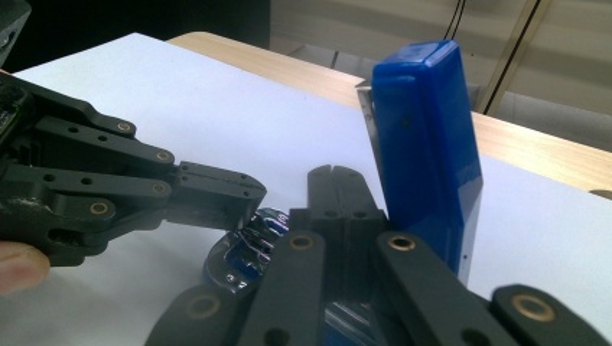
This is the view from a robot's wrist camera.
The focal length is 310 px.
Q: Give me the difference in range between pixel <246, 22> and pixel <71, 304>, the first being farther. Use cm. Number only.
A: 88.0
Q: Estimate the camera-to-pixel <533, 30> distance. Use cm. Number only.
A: 104.2
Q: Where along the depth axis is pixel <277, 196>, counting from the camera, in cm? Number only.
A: 20.7
